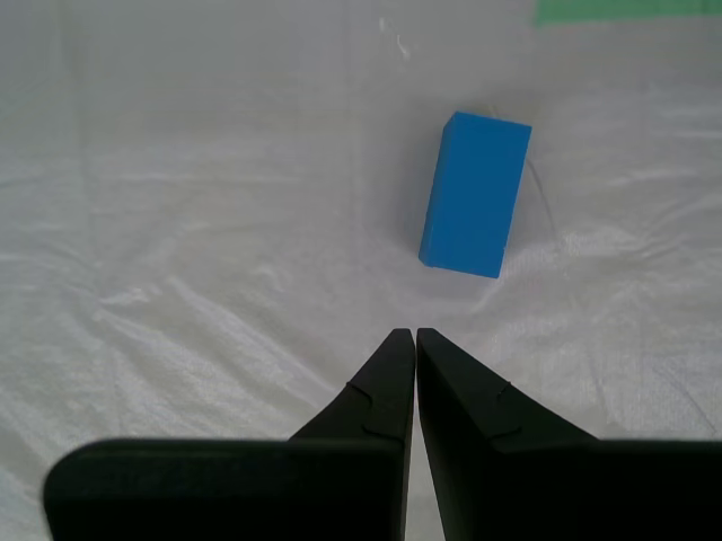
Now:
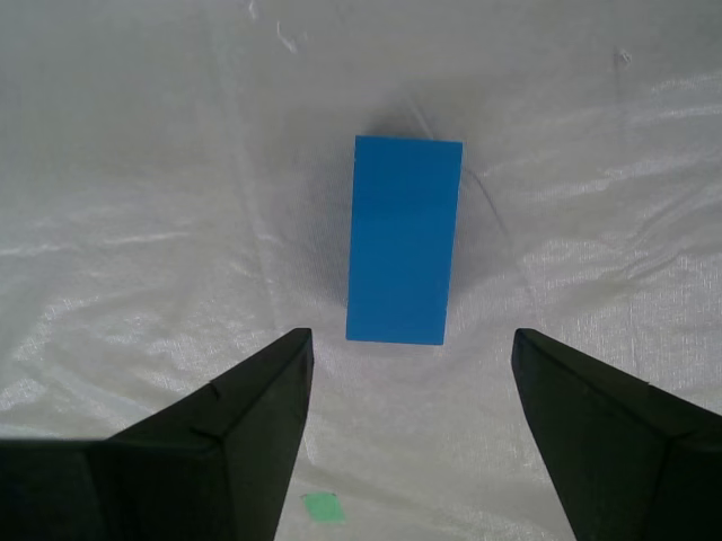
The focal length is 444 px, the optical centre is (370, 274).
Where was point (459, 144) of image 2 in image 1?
[529, 127]
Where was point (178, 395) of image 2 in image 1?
[268, 311]
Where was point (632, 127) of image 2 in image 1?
[652, 141]
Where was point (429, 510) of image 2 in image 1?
hidden
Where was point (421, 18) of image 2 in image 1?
[504, 42]
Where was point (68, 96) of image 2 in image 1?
[232, 65]
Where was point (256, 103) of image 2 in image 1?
[373, 87]
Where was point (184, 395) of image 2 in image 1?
[273, 312]
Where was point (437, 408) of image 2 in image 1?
[476, 349]
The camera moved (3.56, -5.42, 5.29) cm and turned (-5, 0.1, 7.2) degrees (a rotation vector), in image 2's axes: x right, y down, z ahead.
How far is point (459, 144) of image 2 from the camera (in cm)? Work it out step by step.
In image 1: (529, 127)
Lens distortion: small
Without the rotation = (529, 127) rotated by (5, -0.1, -7.2) degrees = (511, 63)
Disparity in y = 63 - 144 = -81 px
Pixels from centre = 63 - 274 = -211 px
Depth = (focal length × move down - pixels from centre × move ahead) / disparity = (444 × (-5.42) - (-211) × 5.29) / (-81) = (-2406.48 - (-1116.19)) / (-81) = -1290.29 / (-81) = 15.9 cm
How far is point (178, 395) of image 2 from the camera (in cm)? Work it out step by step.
In image 1: (268, 311)
Lens distortion: small
Without the rotation = (268, 311) rotated by (5, -0.1, -7.2) degrees = (271, 285)
Disparity in y = 285 - 395 = -110 px
Pixels from centre = 285 - 274 = 11 px
Depth = (focal length × move down - pixels from centre × move ahead) / disparity = (444 × (-5.42) - 11 × 5.29) / (-110) = (-2406.48 - 58.19) / (-110) = -2464.67 / (-110) = 22.4 cm
